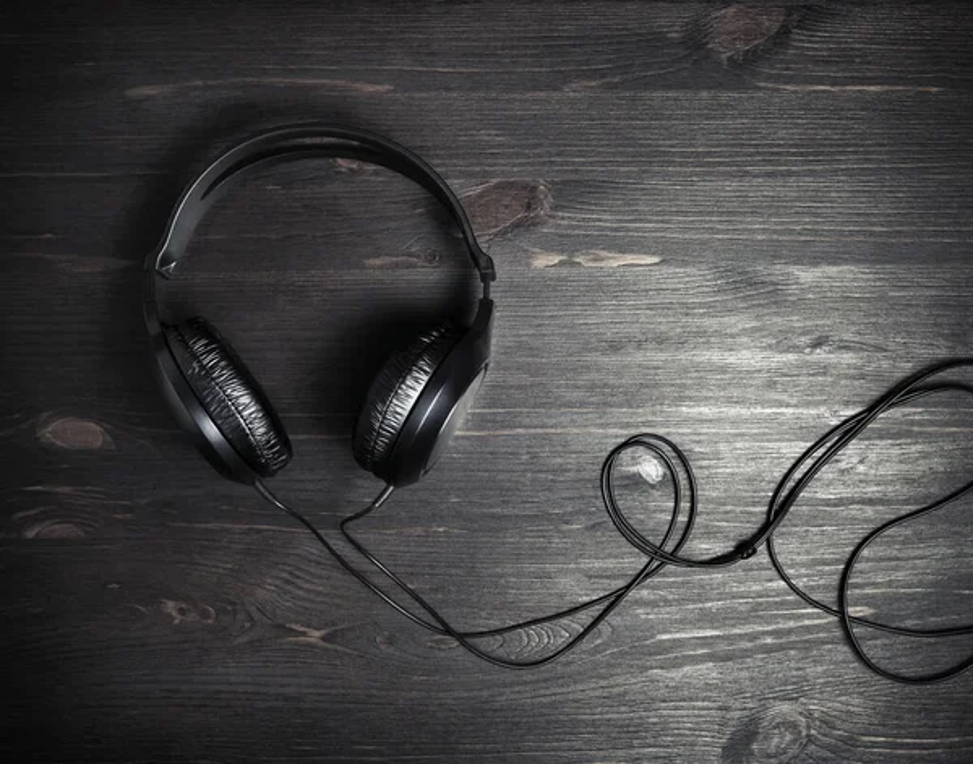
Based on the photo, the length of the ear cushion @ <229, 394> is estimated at 3.5 inches.
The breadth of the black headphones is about 7.2 inches.
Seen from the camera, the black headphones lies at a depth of 26.6 inches.
